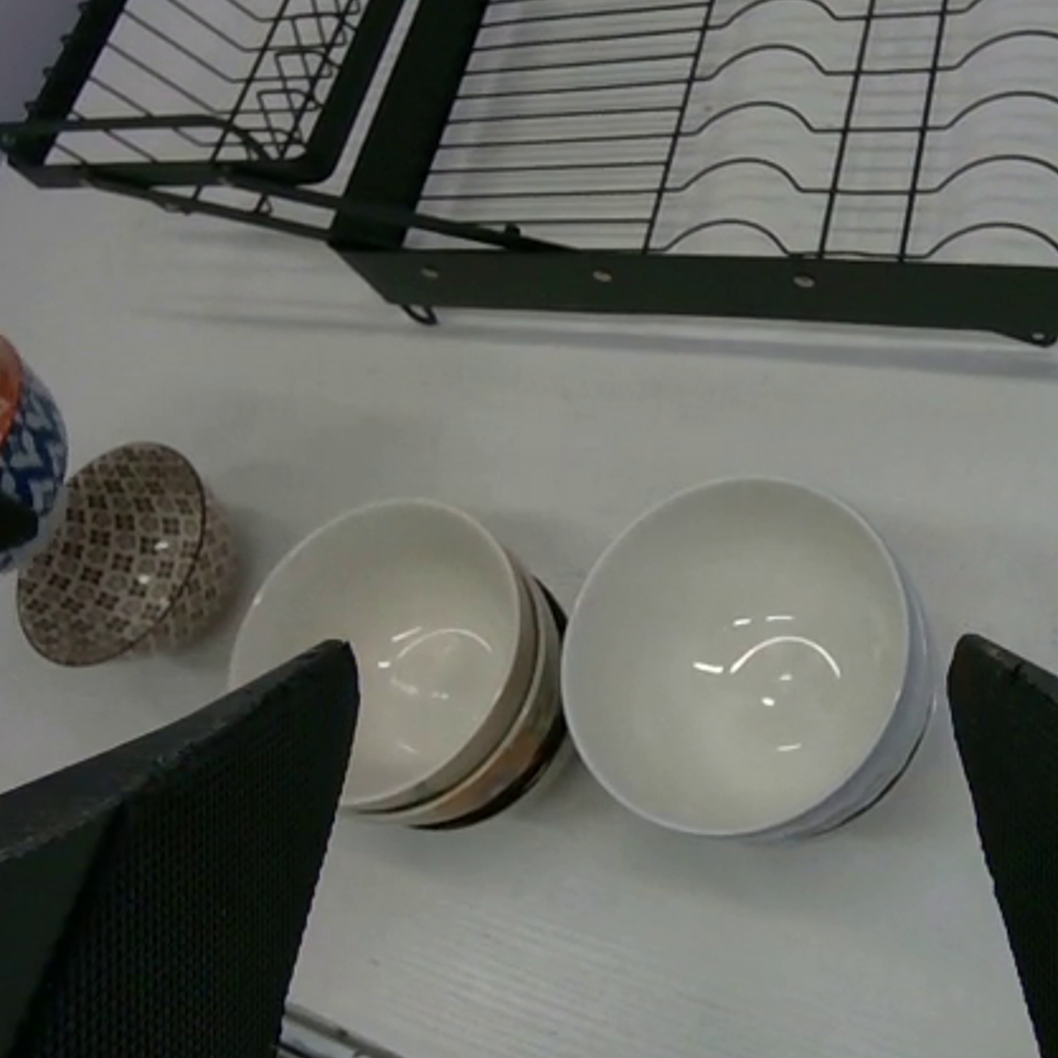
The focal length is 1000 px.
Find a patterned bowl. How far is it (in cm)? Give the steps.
Position in the image: (130, 577)
Endpoints: (23, 570), (230, 532)
Size in the image = sqrt((230 - 23)**2 + (570 - 532)**2) = 210 px
Actual size ~ 10.8 cm
Distance from the camera = focal length * actual size / size in the image = 1000 * 10.8 / 210 = 51.4 cm
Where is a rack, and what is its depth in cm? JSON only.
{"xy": [876, 112], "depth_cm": 49.5}
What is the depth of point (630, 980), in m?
0.397
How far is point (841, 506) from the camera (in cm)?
33.0
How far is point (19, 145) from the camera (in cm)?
50.0
